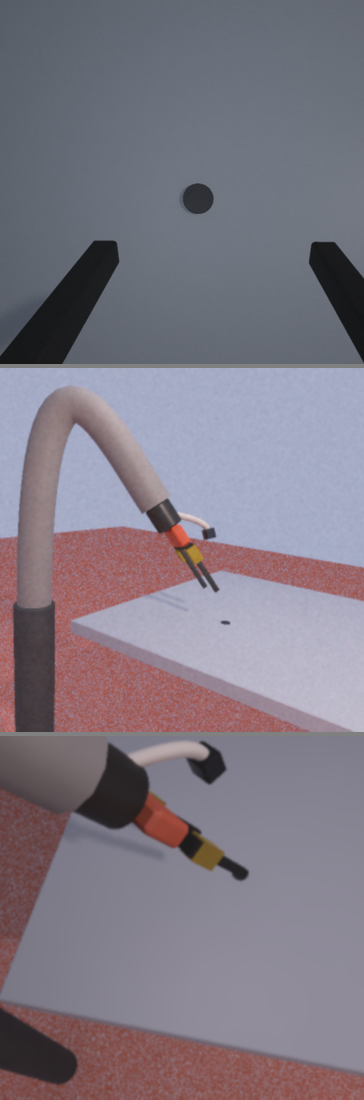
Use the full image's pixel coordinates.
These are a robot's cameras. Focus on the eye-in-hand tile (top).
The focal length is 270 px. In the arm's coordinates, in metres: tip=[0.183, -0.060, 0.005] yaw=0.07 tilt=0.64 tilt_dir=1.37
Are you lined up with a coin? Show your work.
Coin: pixel (198, 198)
Spot straight below the gripper: (190, 256)
Error right in the picture ~ 0.005 m
Error up in the picture ~ 0.040 m
Picture right, in the arm's axes = (cos(yaw), sin(yaw)) = (cos(0.07), sin(0.07)) = (0.998, 0.070)
Picture up, in the arm's axes = (-sin(yaw), cos(yaw)) = (-0.070, 0.998)
Move = error right * picture right + error up * picture up = 0.005 * (0.998, 0.070) + 0.040 * (-0.070, 0.998) = (0.002, 0.040) m
New position = tip + move = (0.183, -0.060) + (0.002, 0.040) = (0.185, -0.020) m
Length of the move = sqrt(0.002**2 + 0.040**2) = 0.040 m
Lined up (within 0.02 m)? 0.040 >= 0.02, so no
